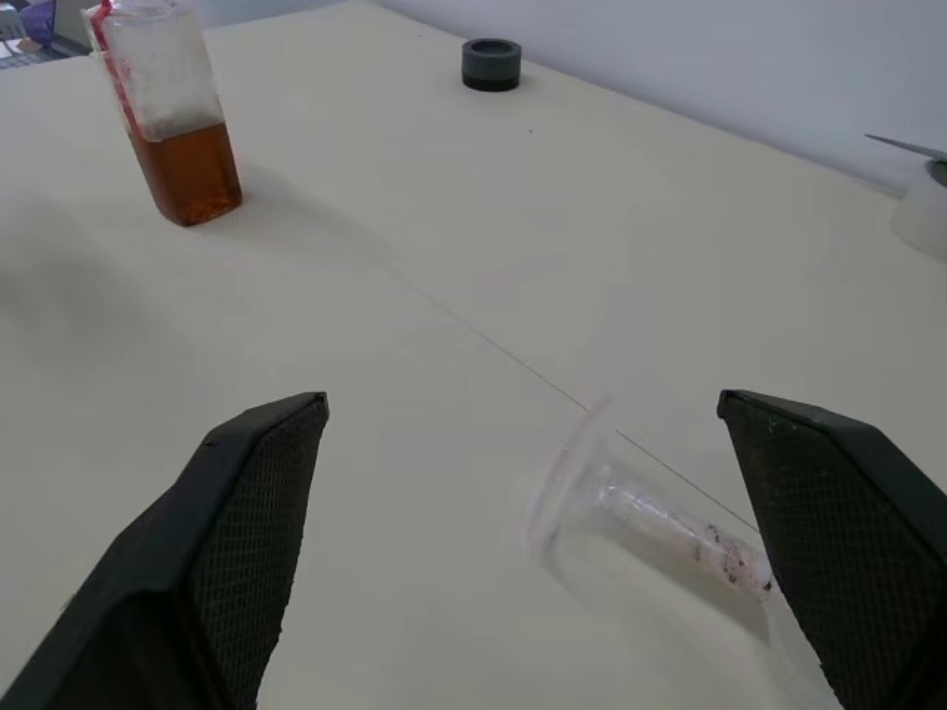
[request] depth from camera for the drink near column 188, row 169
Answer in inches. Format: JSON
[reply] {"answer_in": 15.7}
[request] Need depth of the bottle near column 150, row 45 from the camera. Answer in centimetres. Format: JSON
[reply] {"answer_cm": 35.3}
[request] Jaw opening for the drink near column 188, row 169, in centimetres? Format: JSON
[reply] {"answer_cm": 5.8}
